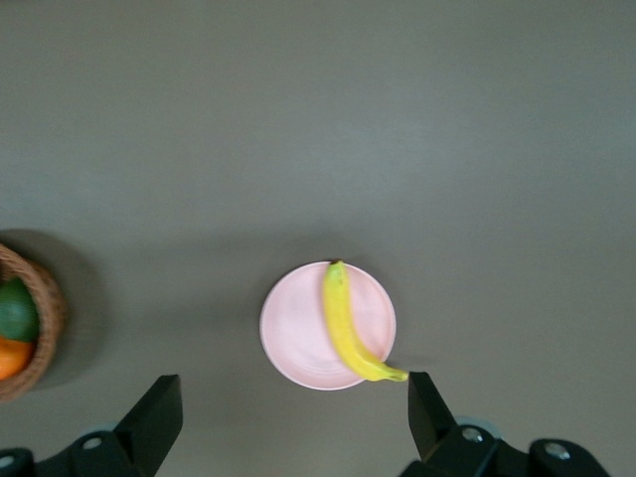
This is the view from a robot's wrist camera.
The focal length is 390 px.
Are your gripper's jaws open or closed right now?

My gripper's jaws are open.

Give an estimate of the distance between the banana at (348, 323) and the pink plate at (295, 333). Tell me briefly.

The distance is about 8.3 cm.

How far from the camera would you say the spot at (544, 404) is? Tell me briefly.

Looks like 60.9 cm.

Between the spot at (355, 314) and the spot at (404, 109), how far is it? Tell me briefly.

Just about 31.0 cm.

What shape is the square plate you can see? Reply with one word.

Round

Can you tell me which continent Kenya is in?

Africa

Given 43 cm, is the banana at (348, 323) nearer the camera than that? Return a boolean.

false

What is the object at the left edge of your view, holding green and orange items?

A brown wicker basket

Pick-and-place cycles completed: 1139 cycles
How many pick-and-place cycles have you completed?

I have completed 1139 pick-and-place cycles.

